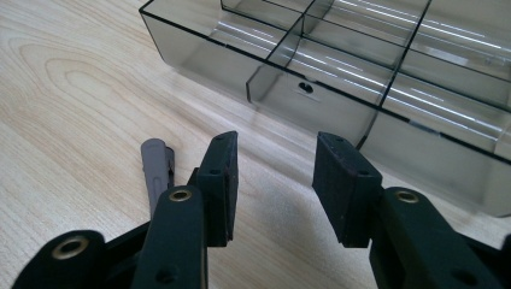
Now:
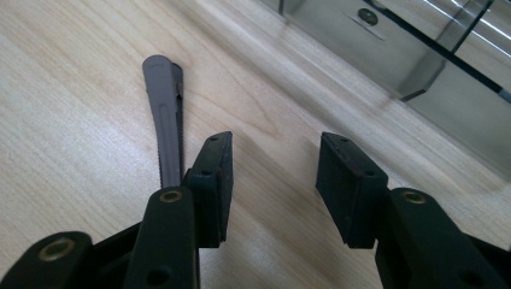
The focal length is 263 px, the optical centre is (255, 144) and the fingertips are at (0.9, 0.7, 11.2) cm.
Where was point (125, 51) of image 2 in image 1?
[127, 142]
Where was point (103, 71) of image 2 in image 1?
[106, 159]
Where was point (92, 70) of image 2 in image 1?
[97, 159]
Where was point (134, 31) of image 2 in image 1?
[135, 127]
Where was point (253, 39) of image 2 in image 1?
[231, 123]
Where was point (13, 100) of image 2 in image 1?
[23, 191]
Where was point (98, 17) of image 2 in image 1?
[107, 120]
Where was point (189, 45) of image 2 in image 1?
[180, 132]
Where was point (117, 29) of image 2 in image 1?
[122, 127]
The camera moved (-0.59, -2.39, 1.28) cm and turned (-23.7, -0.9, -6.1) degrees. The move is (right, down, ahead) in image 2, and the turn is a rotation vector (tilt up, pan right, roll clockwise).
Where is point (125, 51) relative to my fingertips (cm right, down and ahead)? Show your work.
Same point in image 1: (127, 142)
Lens distortion: small
Without the rotation = (127, 142) rotated by (23.7, 0.9, 6.1) degrees = (126, 11)
Parallax in y = 11 - 51 = -40 px
Pixels from centre = 11 - 144 = -133 px
Depth = (focal length * move down - pixels from centre * move ahead) / parallax = (263 * (-2.39) - (-133) * 1.28) / (-40) = (-628.57 - (-170.24)) / (-40) = -458.33 / (-40) = 11.5 cm
Right of the camera = (x - centre x) * depth / focal length = (125 - 255) * 11.5 / 263 = -5.7 cm
Down from the camera = (y - centre y) * depth / focal length = (51 - 144) * 11.5 / 263 = -4.1 cm
From the fingertips = (right, down, depth) - fingertips = (-5.7, -4.1, 11.5) - (0.9, 0.7, 11.2) = (-6.6, -4.8, 0.3) cm
Would closing now pinch that exact spot? no
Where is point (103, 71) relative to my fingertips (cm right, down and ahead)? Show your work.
Same point in image 1: (106, 159)
Lens distortion: small
Without the rotation = (106, 159) rotated by (23.7, 0.9, 6.1) degrees = (105, 29)
Parallax in y = 29 - 71 = -42 px
Pixels from centre = 29 - 144 = -115 px
Depth = (focal length * move down - pixels from centre * move ahead) / parallax = (263 * (-2.39) - (-115) * 1.28) / (-42) = (-628.57 - (-147.2)) / (-42) = -481.37 / (-42) = 11.5 cm
Right of the camera = (x - centre x) * depth / focal length = (103 - 255) * 11.5 / 263 = -6.6 cm
Down from the camera = (y - centre y) * depth / focal length = (71 - 144) * 11.5 / 263 = -3.2 cm
From the fingertips = (right, down, depth) - fingertips = (-6.6, -3.2, 11.5) - (0.9, 0.7, 11.2) = (-7.5, -3.9, 0.3) cm
Would closing now pinch that exact spot? no
